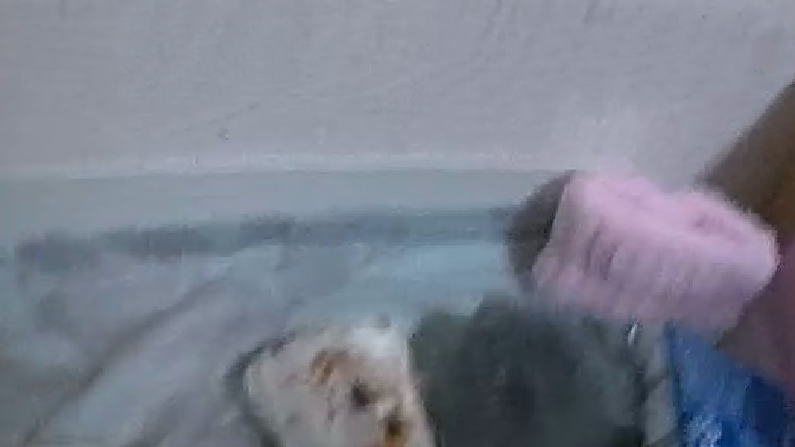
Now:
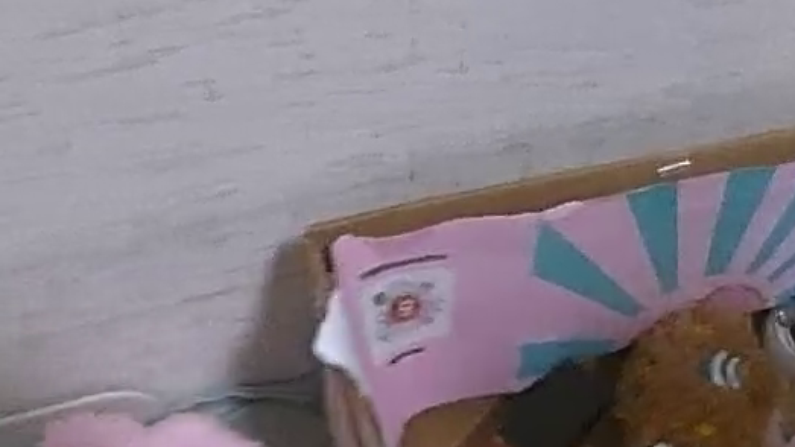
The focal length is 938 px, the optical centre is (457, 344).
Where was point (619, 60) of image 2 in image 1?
out of view
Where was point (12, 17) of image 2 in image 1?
out of view
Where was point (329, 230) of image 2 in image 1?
out of view
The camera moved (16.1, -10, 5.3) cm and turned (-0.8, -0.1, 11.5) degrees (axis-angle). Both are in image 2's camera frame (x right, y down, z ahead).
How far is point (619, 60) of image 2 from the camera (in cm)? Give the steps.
Match in image 1: out of view, so can't triangulate
Depth by eye ≈ 25.1 cm
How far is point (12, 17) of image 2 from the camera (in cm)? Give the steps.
Match in image 1: out of view, so can't triangulate
Depth by eye ≈ 17.3 cm
